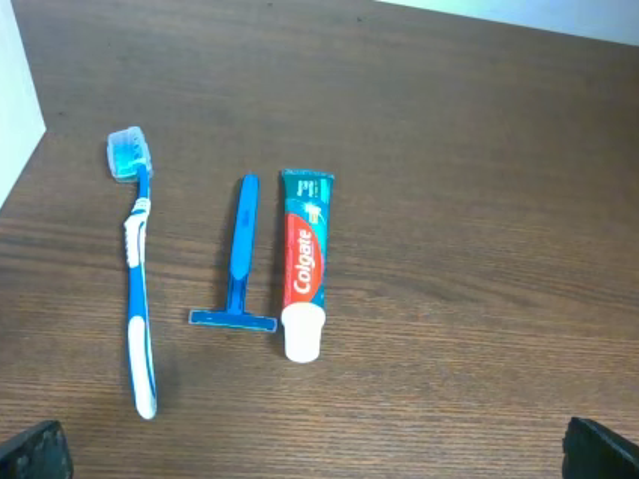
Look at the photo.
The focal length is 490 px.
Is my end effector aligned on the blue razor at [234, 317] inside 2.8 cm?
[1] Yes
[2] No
[2] No

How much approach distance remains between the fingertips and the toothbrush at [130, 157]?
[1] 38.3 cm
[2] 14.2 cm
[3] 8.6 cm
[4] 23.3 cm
[4] 23.3 cm

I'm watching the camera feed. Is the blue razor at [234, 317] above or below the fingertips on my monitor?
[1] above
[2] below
[1] above

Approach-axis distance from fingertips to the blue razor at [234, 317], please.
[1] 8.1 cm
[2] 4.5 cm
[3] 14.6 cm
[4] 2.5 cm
[3] 14.6 cm

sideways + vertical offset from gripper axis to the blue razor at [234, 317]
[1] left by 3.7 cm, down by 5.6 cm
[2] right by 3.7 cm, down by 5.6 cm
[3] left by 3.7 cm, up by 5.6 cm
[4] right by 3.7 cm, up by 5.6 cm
[1] left by 3.7 cm, down by 5.6 cm

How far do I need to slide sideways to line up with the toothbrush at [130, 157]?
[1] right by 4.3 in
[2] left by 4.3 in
[2] left by 4.3 in

